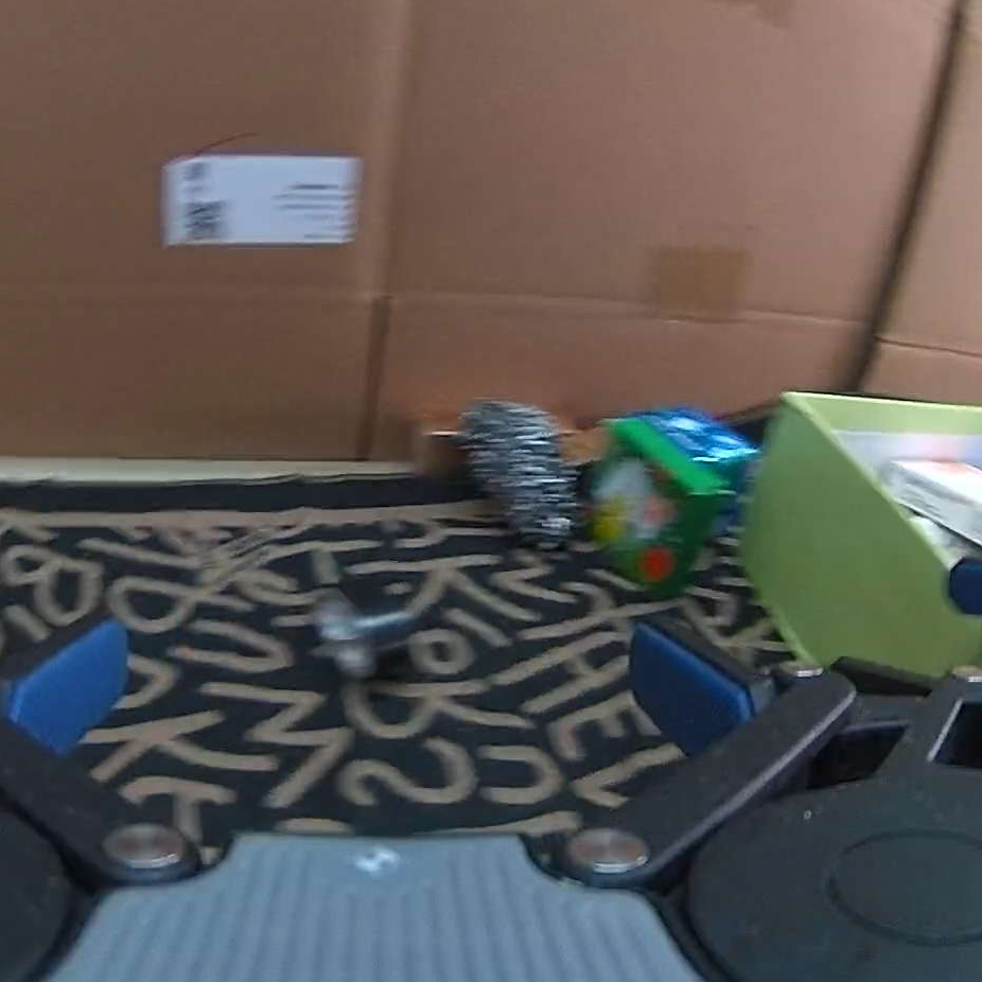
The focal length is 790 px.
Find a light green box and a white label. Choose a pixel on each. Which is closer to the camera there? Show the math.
Light green box: pixel (840, 565), depth ≈ 29.1 cm
White label: pixel (275, 202), depth ≈ 34.0 cm
Compare the depths: 29.1 < 34.0
Closer: light green box
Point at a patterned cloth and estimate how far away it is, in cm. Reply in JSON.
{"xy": [516, 723], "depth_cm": 27.3}
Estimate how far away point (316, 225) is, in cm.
35.0
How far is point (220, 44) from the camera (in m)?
0.297
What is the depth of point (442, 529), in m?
0.372
